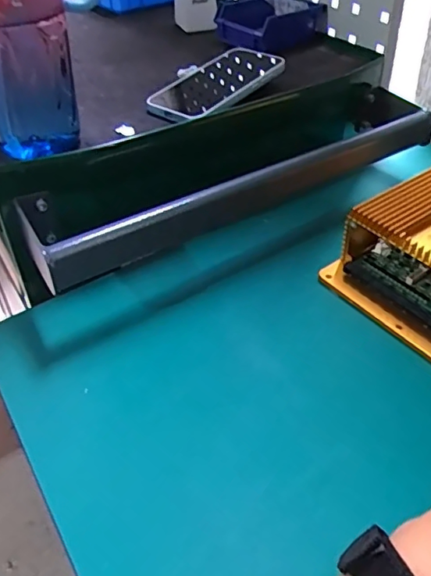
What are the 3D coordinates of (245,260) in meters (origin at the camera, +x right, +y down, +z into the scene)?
(0.030, -0.029, 0.528)

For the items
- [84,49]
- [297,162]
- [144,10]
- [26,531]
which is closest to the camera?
[297,162]

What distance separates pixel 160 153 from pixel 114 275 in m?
0.133

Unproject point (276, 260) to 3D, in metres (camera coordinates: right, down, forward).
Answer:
(0.062, -0.029, 0.529)

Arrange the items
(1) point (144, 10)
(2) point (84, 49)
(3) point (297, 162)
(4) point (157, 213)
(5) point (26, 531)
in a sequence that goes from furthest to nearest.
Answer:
(5) point (26, 531), (1) point (144, 10), (2) point (84, 49), (3) point (297, 162), (4) point (157, 213)

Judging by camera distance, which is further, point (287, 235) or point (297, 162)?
point (287, 235)

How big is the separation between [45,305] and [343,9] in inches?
19.42

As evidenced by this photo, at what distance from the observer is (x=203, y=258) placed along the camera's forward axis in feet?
1.732

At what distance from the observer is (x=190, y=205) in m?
0.447

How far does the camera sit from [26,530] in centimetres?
107.9

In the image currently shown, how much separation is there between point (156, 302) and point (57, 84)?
0.203 meters

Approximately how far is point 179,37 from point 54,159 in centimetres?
34.5

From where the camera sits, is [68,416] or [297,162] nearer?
[68,416]

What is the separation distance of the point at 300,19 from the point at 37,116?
0.393 meters

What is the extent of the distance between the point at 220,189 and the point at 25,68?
18.2 centimetres

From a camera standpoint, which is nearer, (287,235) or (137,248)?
(137,248)

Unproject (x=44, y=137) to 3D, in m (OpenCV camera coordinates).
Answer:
(-0.151, -0.134, 0.458)

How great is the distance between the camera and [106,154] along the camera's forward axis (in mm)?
482

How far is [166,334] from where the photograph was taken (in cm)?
46.3

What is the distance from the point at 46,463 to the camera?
391mm

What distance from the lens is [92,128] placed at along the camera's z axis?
0.476 m

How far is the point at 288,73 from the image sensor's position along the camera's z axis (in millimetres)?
563

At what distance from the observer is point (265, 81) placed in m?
0.531
